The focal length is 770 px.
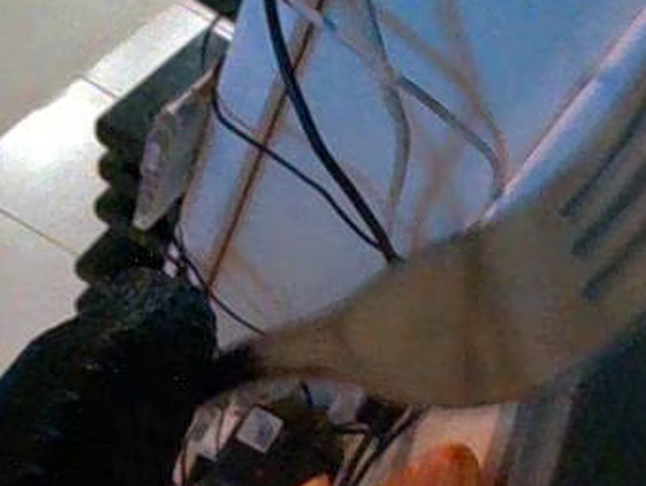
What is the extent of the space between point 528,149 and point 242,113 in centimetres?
18.8

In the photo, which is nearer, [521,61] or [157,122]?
[521,61]

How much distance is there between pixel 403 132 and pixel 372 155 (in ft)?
0.26

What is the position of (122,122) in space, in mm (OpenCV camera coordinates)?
(-167, -102, 673)

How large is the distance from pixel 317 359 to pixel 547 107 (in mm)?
367

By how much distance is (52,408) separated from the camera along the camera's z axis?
7.0cm

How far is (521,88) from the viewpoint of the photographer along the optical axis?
1.410 feet

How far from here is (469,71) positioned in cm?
43.2

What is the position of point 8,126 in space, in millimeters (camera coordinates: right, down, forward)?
(-428, -160, 1109)

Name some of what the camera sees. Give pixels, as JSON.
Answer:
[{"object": "fork", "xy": [532, 300]}]

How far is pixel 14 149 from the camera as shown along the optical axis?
1090 millimetres

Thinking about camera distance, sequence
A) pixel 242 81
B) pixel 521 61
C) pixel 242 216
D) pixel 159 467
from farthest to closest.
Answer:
pixel 242 216, pixel 242 81, pixel 521 61, pixel 159 467

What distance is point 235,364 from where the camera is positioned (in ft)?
0.34

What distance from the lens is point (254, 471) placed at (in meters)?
0.72

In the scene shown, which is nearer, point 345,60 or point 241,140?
point 345,60

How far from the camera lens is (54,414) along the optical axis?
69 mm

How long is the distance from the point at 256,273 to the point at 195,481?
0.25 m

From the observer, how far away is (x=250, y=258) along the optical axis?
2.069ft
